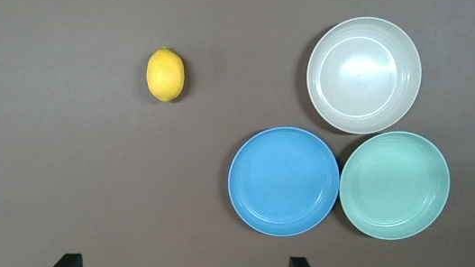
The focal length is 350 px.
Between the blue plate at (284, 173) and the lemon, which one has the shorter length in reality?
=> The lemon.
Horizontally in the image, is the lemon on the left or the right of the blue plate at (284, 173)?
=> Left.
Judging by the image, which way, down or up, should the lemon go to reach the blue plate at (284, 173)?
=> Down.
